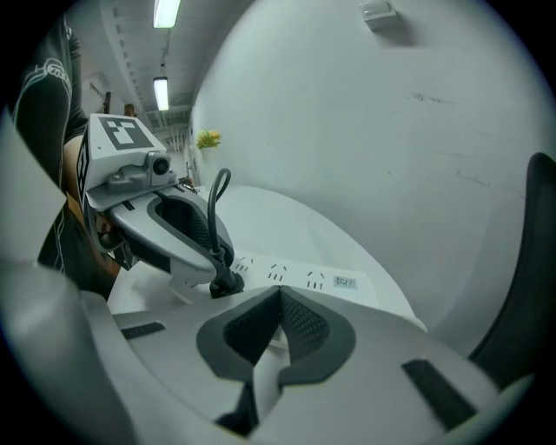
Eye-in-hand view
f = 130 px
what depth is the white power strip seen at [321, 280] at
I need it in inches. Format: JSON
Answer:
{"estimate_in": 5.1}
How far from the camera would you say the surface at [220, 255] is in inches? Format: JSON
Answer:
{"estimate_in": 3.9}
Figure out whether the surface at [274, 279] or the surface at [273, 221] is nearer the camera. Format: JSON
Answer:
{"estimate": "surface at [274, 279]"}
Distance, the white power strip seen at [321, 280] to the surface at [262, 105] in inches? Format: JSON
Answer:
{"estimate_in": 29.5}
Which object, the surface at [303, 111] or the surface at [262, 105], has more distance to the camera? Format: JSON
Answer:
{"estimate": "surface at [262, 105]"}
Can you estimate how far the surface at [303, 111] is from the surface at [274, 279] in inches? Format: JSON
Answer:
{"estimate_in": 20.3}
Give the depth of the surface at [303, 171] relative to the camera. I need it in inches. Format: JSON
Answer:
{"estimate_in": 18.3}
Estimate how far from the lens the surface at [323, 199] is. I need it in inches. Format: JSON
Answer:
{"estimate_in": 16.9}
